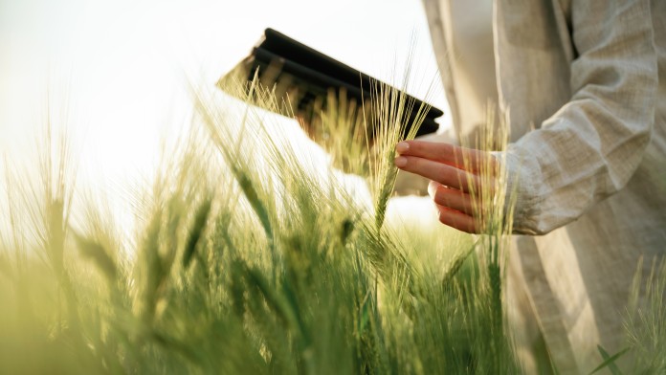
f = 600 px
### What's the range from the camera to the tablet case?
Seen from the camera, the tablet case lies at a depth of 61.8 centimetres.

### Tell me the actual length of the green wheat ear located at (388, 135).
The actual length of the green wheat ear located at (388, 135) is close to 13.9 centimetres.

